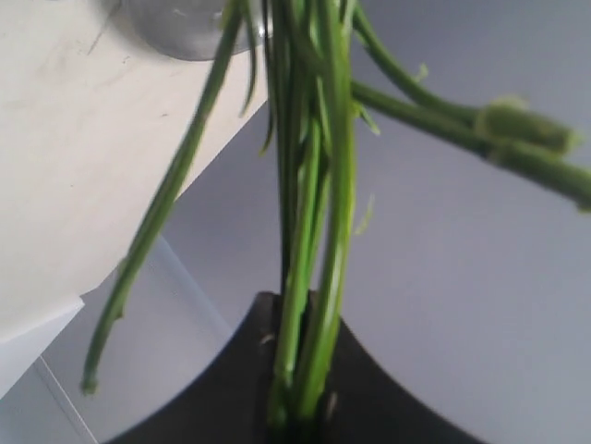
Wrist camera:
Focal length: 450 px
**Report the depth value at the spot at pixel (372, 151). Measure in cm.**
77.3 centimetres

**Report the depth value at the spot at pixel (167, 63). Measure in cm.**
36.9 centimetres

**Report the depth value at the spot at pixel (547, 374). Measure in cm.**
76.3 centimetres

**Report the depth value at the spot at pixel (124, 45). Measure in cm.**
31.6 centimetres

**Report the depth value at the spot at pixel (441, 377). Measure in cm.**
82.7 centimetres

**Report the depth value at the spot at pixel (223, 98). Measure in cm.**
49.3 centimetres

